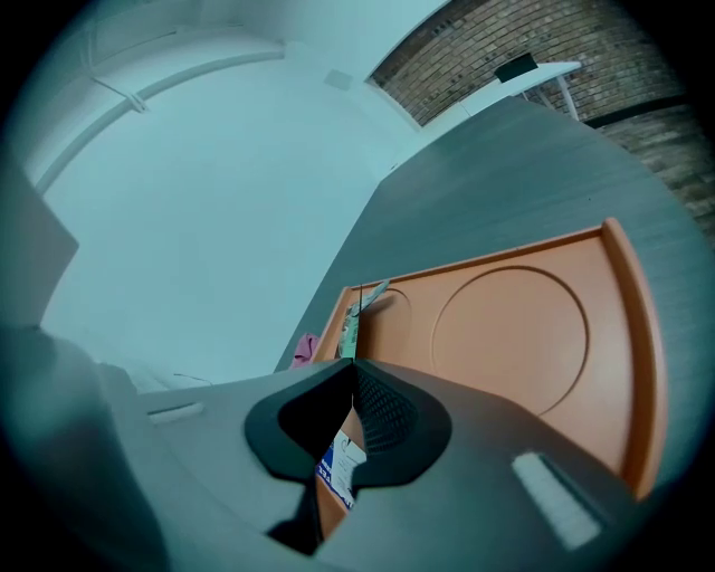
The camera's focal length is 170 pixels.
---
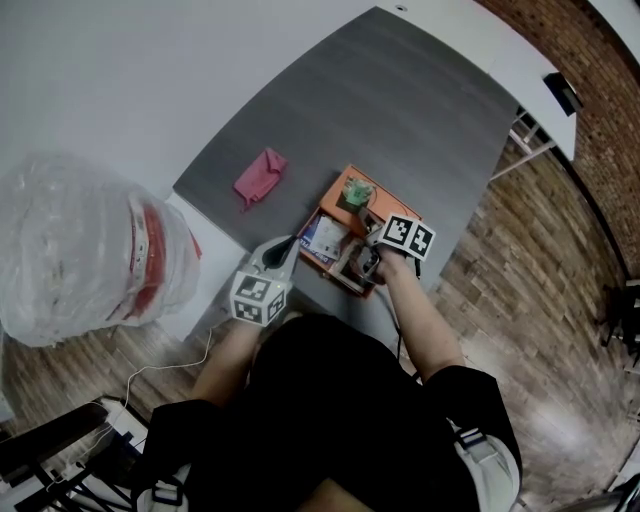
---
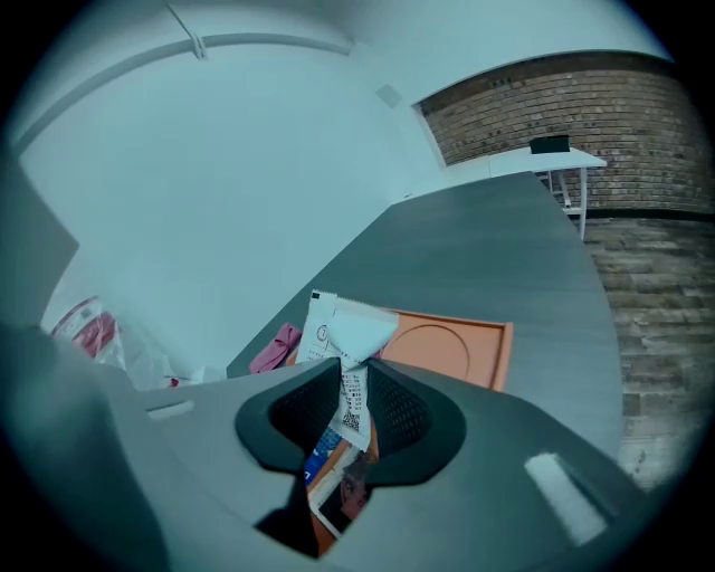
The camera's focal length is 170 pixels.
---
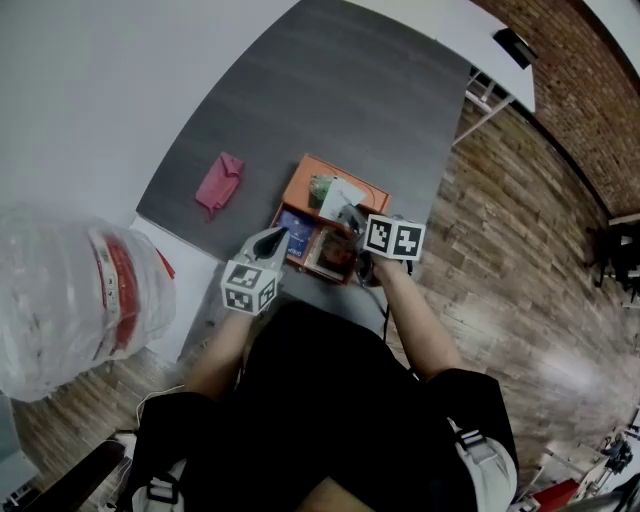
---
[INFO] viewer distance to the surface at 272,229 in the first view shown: 52 cm
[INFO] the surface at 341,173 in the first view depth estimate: 73 cm
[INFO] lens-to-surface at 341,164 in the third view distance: 73 cm
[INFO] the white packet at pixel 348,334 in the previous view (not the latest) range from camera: 11 cm
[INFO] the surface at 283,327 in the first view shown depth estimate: 50 cm
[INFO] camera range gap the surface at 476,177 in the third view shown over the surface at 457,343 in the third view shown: 52 cm
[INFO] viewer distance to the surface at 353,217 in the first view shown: 73 cm
